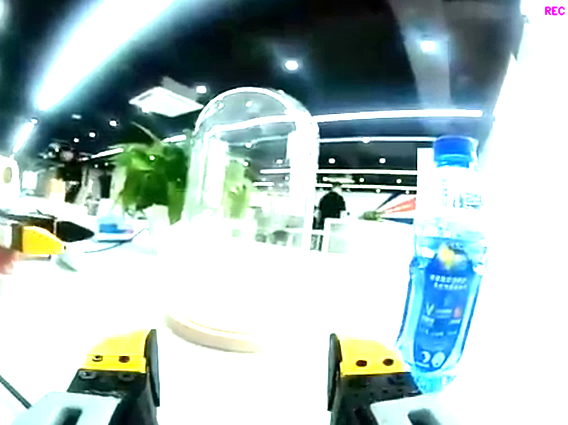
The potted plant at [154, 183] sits 0.55 metres from the camera.
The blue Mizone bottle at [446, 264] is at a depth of 0.18 metres.
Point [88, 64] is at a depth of 2.75 metres.
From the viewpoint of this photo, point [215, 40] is 2.64 metres away.
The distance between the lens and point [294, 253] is 0.30 metres.
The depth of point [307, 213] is 0.30 metres.
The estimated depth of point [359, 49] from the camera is 2.67 metres.
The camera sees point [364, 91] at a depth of 3.49 metres.
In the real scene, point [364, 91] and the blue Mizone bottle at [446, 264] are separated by 3.85 metres, point to point.
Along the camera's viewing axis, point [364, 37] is 2.47 metres out.
